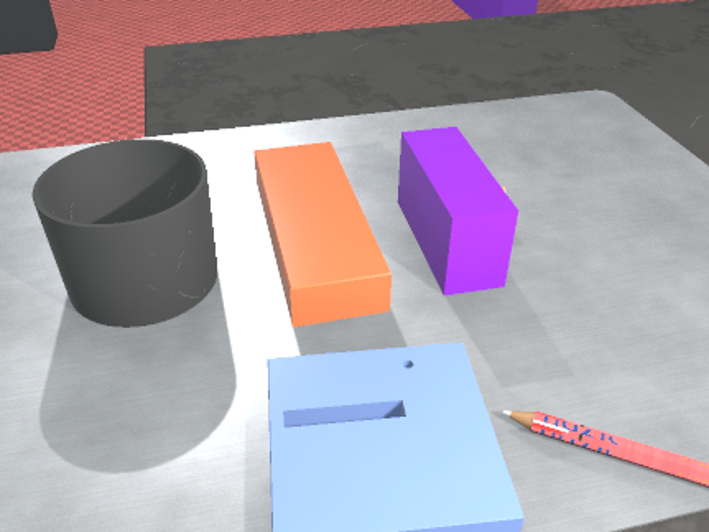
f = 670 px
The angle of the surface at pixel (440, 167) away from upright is 90 deg.
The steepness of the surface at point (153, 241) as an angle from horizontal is 89 deg.
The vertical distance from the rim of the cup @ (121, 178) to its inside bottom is 2.3 inches.
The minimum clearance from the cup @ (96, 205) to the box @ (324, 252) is 1.3 inches.
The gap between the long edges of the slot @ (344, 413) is 0.4 inches.
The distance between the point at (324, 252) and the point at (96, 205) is 5.6 inches.
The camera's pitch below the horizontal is 39 deg.
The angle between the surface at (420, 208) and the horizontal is 90 deg.
